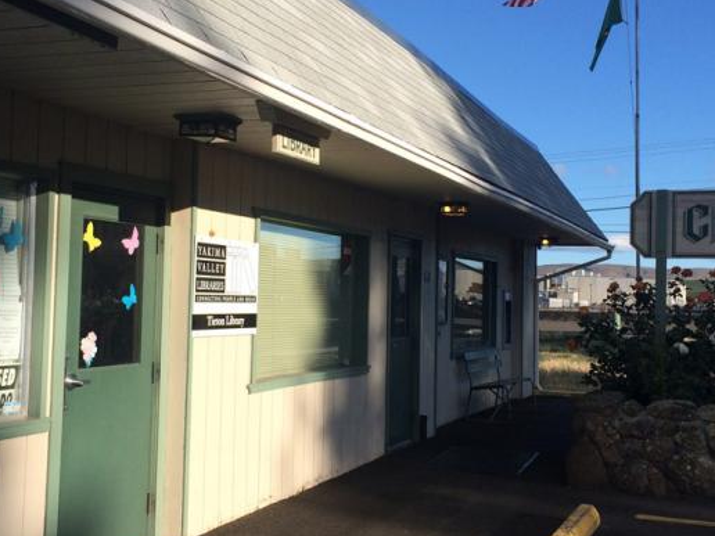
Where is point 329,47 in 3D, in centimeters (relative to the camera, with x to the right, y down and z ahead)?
(-21, -160, 762)

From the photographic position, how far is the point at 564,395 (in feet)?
59.0

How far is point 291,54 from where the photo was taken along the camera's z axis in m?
6.33

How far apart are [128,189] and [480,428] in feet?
24.9

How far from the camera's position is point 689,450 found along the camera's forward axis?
29.6ft

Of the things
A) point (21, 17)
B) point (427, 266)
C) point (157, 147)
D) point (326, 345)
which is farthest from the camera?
point (427, 266)

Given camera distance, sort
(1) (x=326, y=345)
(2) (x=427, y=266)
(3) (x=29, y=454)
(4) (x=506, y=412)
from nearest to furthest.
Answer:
(3) (x=29, y=454) < (1) (x=326, y=345) < (2) (x=427, y=266) < (4) (x=506, y=412)

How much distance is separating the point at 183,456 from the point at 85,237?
1668mm

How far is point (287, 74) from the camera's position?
5.85 metres

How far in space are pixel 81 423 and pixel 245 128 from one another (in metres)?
2.08

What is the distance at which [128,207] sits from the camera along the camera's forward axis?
6.63 m

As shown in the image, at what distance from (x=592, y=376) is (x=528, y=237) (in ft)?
18.9

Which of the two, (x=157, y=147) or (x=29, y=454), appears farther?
(x=157, y=147)

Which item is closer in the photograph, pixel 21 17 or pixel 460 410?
pixel 21 17

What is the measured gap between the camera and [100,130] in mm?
6240

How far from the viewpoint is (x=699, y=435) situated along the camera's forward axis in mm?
8997

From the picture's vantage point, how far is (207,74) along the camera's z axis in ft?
16.3

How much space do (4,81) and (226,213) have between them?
97.4 inches

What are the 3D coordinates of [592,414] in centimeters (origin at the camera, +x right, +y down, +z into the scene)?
(207, 129, 943)

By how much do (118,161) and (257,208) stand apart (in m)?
1.74

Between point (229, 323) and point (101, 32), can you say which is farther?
point (229, 323)

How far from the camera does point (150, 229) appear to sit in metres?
6.82

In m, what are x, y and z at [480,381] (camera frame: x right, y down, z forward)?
(1.71, 1.59, 14.92)
